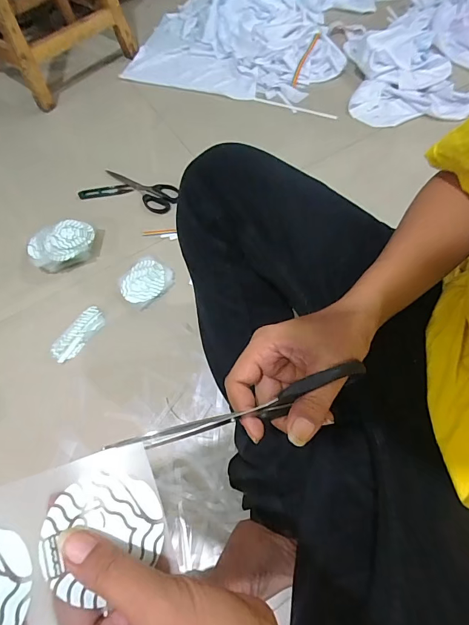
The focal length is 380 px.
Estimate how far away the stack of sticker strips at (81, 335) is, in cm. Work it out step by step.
Endpoints: (101, 310), (55, 360)
True size ~ 11.7 cm
Size in pixels = sqrt((101 - 55)**2 + (360 - 310)**2) = 68 px
Depth = focal length * true size / size in pixels = 380 * 11.7 / 68 = 65.4 cm
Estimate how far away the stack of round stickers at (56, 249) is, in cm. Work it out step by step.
Endpoints: (30, 259), (95, 231)
True size ~ 13.7 cm
Size in pixels = sqrt((95 - 30)**2 + (259 - 231)**2) = 71 px
Depth = focal length * true size / size in pixels = 380 * 13.7 / 71 = 73.3 cm
